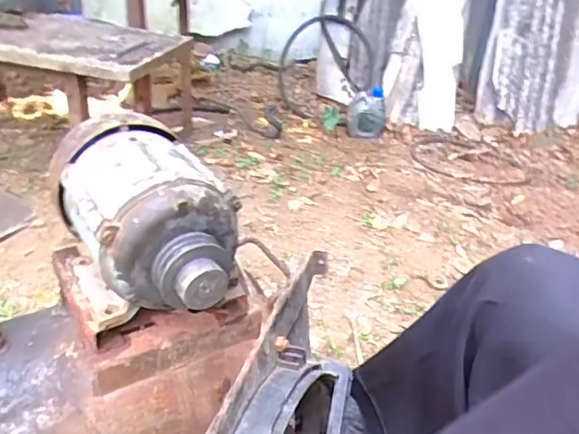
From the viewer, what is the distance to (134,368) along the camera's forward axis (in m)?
0.610

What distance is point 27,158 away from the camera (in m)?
1.422

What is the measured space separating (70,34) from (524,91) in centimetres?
136.9

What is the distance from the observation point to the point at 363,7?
1888 mm

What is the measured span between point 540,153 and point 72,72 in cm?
142.2

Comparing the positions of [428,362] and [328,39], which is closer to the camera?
[428,362]

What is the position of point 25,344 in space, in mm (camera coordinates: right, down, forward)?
(-295, 142, 605)

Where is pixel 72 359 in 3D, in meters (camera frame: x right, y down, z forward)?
(-0.242, 0.159, 0.608)

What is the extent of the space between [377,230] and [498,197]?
39.7cm

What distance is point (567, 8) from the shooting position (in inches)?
57.06

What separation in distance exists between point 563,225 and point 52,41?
130.2 centimetres

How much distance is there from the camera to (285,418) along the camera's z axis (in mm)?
437

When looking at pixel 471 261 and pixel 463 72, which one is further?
pixel 463 72

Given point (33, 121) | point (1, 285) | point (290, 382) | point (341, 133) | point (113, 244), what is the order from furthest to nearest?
point (341, 133) → point (33, 121) → point (1, 285) → point (113, 244) → point (290, 382)

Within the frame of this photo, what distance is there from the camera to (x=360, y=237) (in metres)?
1.368

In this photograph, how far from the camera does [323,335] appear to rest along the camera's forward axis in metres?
1.073

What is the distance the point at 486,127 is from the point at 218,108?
3.042 feet

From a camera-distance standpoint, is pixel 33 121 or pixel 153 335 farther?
pixel 33 121

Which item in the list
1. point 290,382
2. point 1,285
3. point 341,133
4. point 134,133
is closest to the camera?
point 290,382

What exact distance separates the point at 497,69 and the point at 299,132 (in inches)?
26.90

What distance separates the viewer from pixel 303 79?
211.1 centimetres

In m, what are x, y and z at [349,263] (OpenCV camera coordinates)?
(0.141, 0.109, 1.269)

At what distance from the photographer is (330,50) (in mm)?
1970
